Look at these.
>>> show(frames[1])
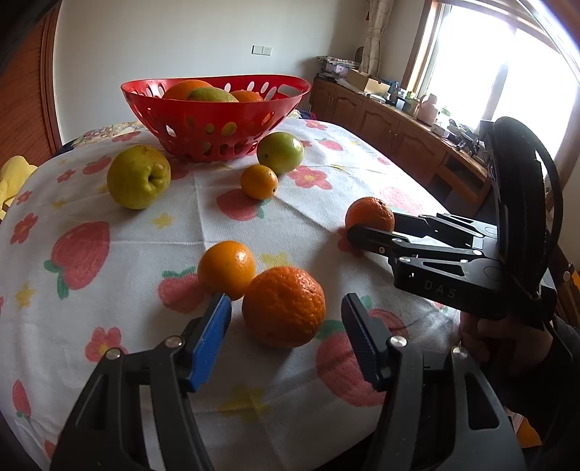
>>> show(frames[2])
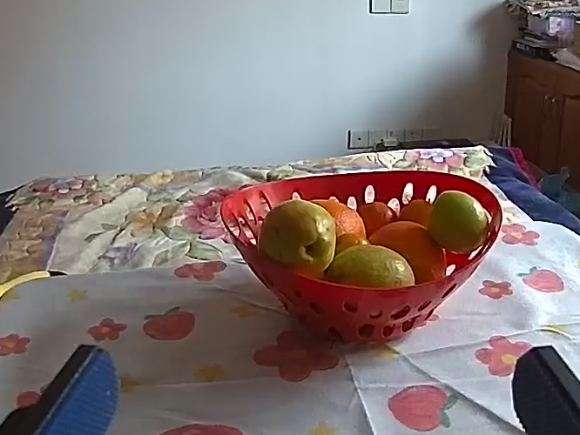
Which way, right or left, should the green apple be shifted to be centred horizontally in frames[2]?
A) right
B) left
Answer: B
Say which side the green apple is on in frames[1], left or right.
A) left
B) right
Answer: A
